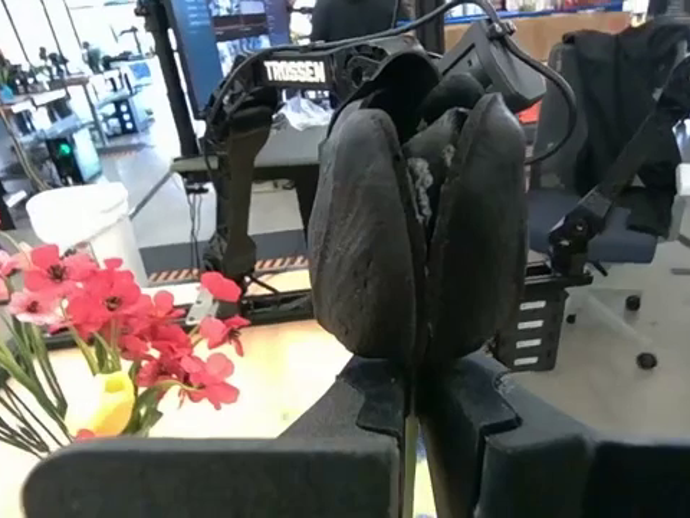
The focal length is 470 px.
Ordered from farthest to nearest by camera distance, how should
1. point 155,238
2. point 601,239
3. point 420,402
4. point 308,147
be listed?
1. point 155,238
2. point 601,239
3. point 308,147
4. point 420,402

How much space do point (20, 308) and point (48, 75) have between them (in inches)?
206.00

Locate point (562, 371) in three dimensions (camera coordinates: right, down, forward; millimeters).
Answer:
(851, 441, 1775)

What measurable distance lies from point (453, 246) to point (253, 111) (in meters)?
0.551

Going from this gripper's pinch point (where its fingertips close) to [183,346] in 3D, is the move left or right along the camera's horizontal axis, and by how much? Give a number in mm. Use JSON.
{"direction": "left", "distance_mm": 122}

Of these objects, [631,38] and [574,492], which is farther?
[631,38]

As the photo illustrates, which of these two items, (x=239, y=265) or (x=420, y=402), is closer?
(x=420, y=402)

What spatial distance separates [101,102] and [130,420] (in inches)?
216.83

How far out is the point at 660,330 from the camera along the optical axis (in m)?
1.917

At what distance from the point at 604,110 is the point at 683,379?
105.4 centimetres

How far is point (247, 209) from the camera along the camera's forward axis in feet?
2.331

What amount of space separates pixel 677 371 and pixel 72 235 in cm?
282.1

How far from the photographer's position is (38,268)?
0.262 m

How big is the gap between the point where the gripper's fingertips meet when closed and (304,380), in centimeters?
62.4

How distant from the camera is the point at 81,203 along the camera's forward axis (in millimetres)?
2510

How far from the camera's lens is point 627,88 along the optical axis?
1.662 meters

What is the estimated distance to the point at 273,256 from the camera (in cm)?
292.8

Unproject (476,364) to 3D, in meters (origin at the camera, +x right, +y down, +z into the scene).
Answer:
(0.022, 0.018, 0.078)

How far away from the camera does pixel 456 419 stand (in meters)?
0.068

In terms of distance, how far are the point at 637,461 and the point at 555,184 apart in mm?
2140

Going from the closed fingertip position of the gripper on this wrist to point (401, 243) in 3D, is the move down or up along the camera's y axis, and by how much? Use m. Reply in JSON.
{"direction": "up", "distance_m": 0.023}

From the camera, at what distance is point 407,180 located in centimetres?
8.2

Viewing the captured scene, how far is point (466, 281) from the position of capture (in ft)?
0.273

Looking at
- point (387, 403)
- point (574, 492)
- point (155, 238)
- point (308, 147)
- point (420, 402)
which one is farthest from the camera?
point (155, 238)

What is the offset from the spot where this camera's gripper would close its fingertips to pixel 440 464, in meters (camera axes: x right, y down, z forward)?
(0.002, 0.014, -0.031)

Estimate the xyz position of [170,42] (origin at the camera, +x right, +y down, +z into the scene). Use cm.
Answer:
(-41.3, -51.3, 111.7)

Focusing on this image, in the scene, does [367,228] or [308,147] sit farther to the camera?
[308,147]
